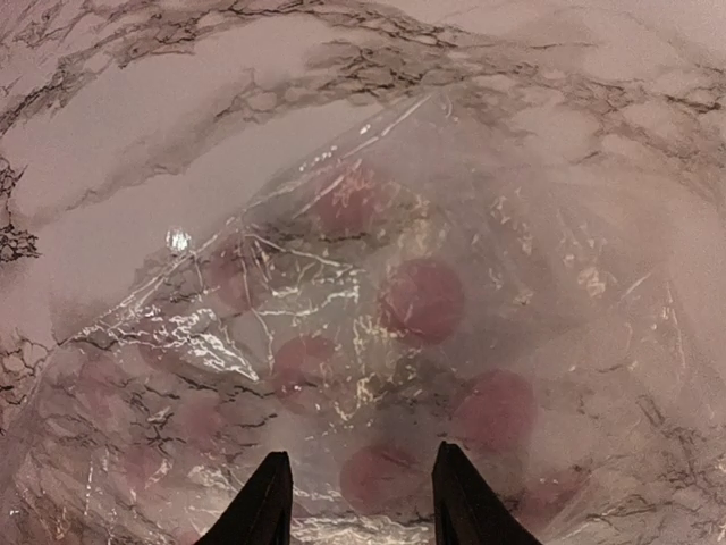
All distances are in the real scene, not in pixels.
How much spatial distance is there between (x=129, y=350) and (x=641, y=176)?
19.4 centimetres

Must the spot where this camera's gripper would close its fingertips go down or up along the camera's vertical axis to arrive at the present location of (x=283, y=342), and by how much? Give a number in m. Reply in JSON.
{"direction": "up", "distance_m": 0.029}

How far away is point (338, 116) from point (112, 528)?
196 millimetres

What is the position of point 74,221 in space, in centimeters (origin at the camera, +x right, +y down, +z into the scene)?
(-12.6, -2.1, 14.4)

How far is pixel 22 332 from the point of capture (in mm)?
146

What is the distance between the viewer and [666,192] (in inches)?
3.99

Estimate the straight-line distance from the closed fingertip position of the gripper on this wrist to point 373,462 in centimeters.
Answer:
1.8

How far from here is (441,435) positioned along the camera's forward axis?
0.353 ft

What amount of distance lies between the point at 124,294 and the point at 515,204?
0.469 feet

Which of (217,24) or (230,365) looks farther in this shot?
(217,24)

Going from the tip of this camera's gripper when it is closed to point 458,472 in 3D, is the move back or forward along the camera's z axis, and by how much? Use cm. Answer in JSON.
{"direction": "back", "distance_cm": 1.7}

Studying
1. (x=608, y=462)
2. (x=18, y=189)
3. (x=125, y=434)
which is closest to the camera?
(x=608, y=462)

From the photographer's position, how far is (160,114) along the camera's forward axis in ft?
0.46

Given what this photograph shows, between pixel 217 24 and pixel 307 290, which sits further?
pixel 217 24

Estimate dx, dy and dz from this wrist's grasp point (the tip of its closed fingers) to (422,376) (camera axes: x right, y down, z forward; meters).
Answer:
(0.018, -0.020, 0.017)

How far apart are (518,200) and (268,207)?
80 mm

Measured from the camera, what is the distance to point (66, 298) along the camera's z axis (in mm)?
141

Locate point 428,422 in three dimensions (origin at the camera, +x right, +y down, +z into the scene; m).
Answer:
(0.022, 0.045, 0.109)

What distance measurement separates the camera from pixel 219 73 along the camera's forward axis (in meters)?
0.14

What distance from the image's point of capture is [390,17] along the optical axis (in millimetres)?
127

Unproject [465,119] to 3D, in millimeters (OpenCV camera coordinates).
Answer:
(36, -48, 117)

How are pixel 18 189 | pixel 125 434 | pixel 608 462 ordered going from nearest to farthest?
pixel 608 462 → pixel 125 434 → pixel 18 189

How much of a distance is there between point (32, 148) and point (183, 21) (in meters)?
0.11

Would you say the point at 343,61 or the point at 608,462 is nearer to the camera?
the point at 608,462

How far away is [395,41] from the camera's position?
12.5 cm

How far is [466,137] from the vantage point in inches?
4.57

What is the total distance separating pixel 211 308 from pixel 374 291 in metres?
0.06
